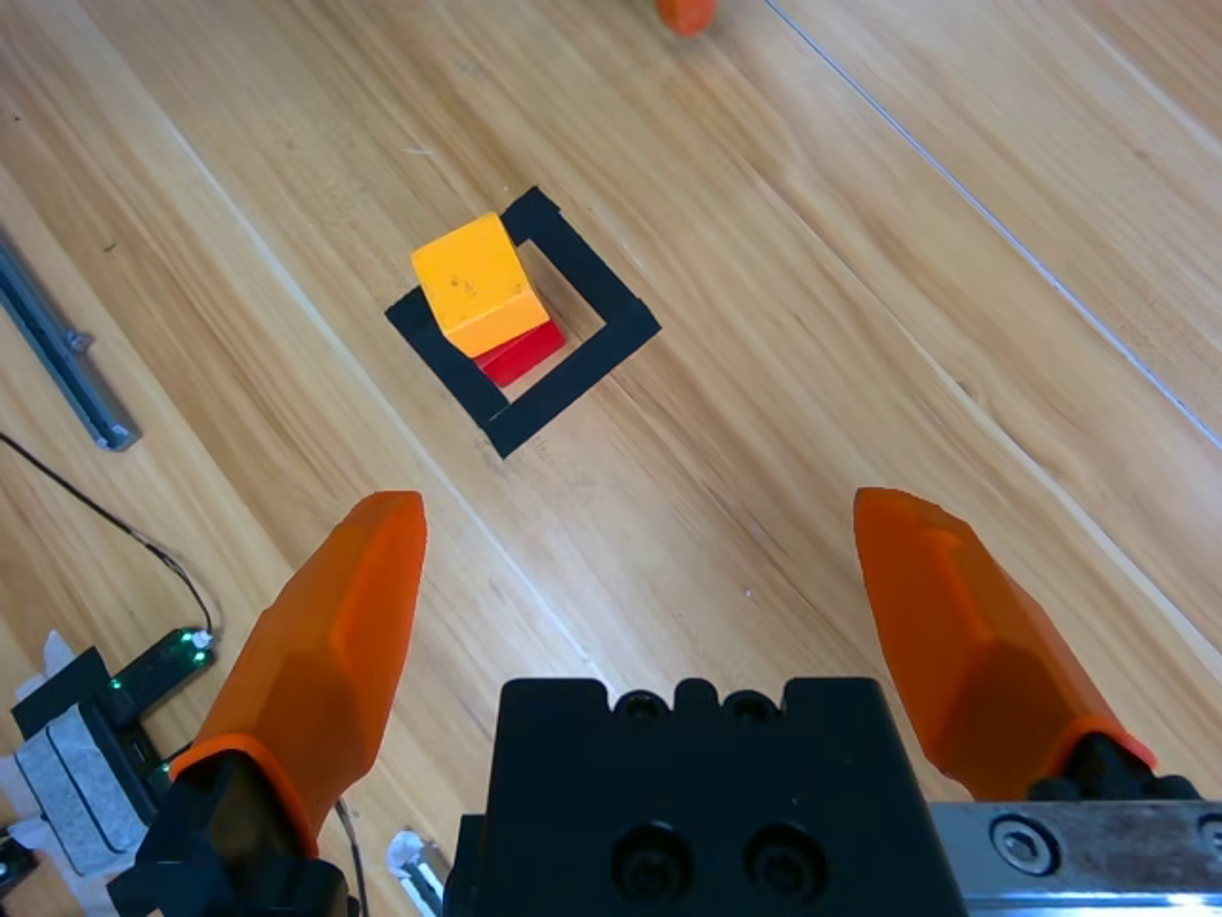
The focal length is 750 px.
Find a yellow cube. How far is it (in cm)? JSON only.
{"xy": [485, 304], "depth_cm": 30.0}
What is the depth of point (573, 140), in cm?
38.9
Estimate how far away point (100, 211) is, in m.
0.416
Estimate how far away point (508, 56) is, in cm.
39.9
